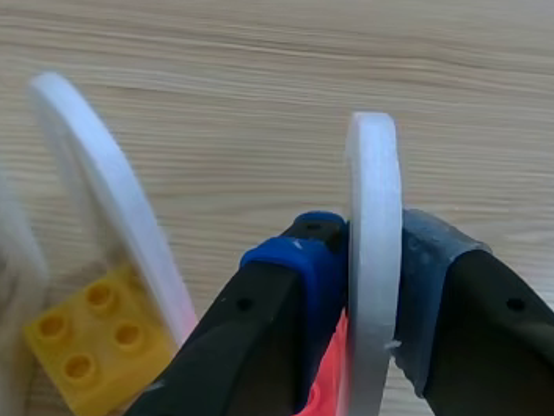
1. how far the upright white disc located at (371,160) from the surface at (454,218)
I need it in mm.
It comes to 116 mm.
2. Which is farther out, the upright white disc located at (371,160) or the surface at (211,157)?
My answer is the surface at (211,157).
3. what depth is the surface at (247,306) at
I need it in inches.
It's about 4.6 in away.
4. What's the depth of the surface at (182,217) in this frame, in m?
0.232 m from the camera.
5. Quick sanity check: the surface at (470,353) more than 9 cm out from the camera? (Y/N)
Y
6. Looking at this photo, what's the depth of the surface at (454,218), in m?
I'd say 0.237 m.
